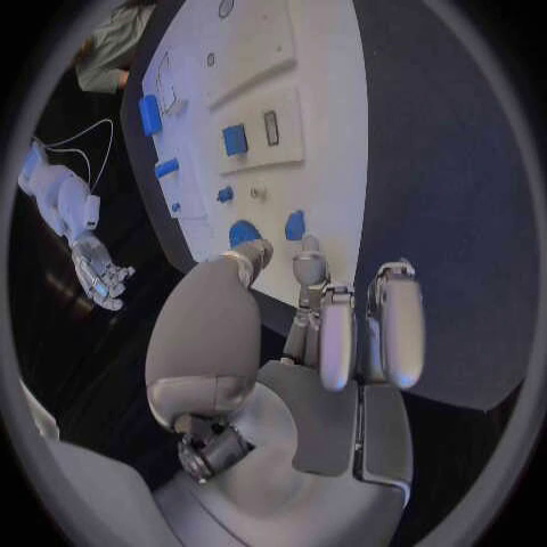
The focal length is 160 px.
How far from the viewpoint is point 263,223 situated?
0.179 m

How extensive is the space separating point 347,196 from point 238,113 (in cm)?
12.2

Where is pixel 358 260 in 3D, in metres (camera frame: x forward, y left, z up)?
(0.139, -0.082, 0.010)

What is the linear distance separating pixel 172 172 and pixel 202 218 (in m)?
0.092

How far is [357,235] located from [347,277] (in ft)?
0.138

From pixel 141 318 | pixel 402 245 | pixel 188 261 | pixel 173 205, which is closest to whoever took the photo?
pixel 402 245

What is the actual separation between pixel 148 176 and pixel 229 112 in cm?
37.8

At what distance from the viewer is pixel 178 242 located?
0.393m

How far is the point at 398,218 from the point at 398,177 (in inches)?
1.07

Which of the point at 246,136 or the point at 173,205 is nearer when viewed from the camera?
the point at 246,136

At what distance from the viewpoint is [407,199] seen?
0.288 ft

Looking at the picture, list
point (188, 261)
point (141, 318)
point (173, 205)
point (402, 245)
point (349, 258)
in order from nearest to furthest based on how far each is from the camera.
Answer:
point (402, 245) < point (349, 258) < point (173, 205) < point (188, 261) < point (141, 318)

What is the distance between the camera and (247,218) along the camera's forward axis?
0.188 meters

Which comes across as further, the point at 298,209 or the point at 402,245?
the point at 298,209

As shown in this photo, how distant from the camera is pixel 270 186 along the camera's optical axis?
0.481 feet

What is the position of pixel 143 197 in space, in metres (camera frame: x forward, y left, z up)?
(0.439, 0.516, 0.236)

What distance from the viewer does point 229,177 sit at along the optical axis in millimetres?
169

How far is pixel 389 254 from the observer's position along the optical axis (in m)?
0.117

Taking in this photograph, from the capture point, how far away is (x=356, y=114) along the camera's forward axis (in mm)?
78

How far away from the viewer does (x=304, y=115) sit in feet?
0.314

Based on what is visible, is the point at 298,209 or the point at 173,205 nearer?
the point at 298,209

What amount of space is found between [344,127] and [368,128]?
0.058ft

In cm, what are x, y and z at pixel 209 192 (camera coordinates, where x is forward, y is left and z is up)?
(20.3, 9.8, 9.6)
